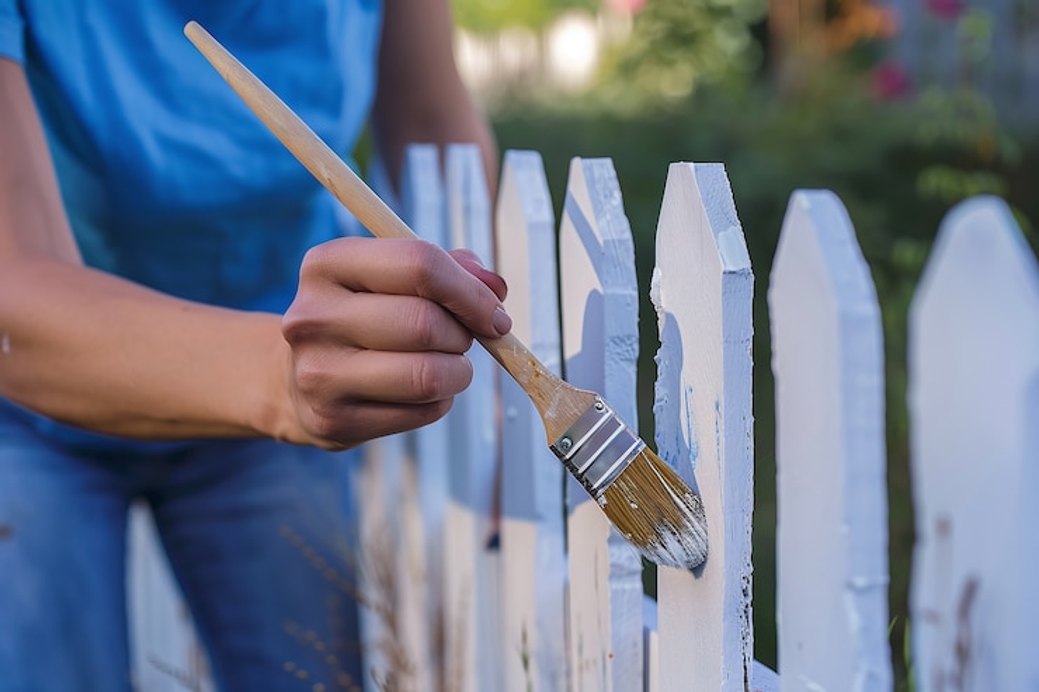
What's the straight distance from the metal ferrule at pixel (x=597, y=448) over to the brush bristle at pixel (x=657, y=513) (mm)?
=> 41 millimeters
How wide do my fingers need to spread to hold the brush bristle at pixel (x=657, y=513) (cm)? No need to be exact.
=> 3 centimeters
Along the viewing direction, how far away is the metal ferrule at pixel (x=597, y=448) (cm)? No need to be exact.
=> 75 centimeters
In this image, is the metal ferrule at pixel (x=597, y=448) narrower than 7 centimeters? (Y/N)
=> Y
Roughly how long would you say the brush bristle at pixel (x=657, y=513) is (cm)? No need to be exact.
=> 5 centimeters
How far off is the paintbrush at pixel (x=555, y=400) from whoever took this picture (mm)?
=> 749 millimeters
